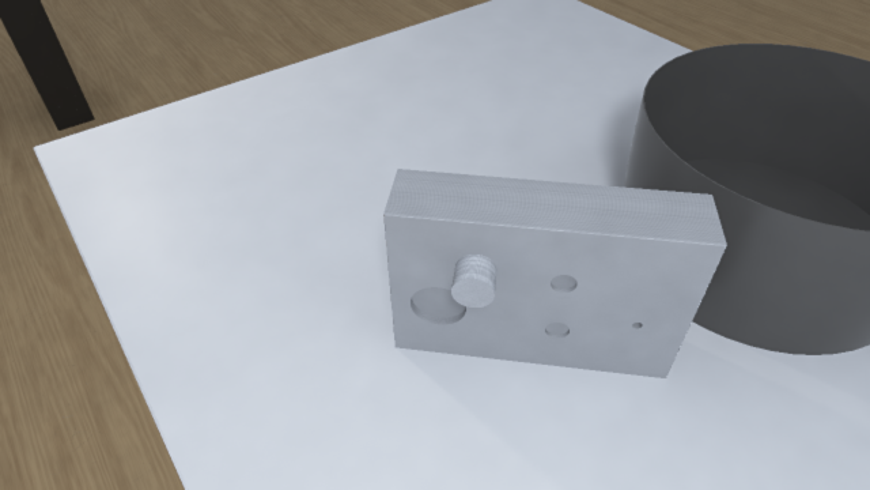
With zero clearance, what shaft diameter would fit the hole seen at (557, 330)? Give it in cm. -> about 1.6 centimeters
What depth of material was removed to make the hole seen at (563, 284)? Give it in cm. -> about 0.3 centimeters
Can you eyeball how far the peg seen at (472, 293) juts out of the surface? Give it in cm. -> about 2.0 centimeters
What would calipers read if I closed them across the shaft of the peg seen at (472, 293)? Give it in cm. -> about 2.6 centimeters
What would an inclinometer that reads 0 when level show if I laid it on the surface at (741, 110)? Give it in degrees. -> about 87 deg
